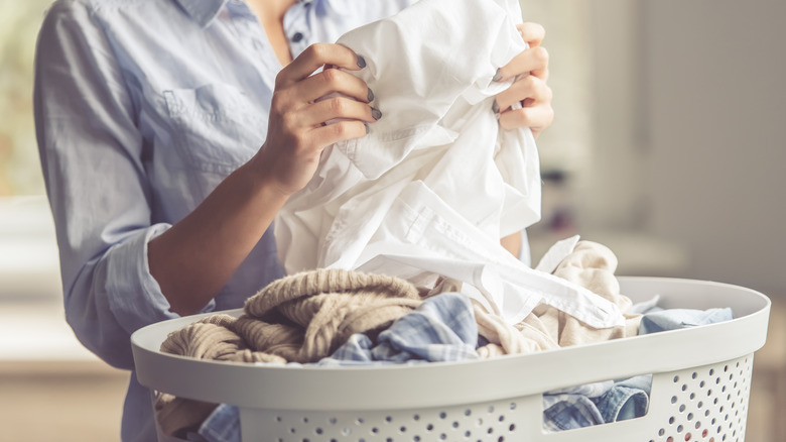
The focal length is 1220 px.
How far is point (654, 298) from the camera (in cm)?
137.7
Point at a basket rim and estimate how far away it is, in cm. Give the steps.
Position in the image: (464, 372)
Edges: (141, 382), (766, 332)
Size in pixels = √((766 - 141)² + (382 - 332)²) = 627 px
Actual size ≈ 51.0 cm
Distance from the camera = focal length × actual size / size in pixels = 1220 × 51.0 / 627 = 99.2 cm
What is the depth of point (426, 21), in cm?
119.7
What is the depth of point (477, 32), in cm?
120.5
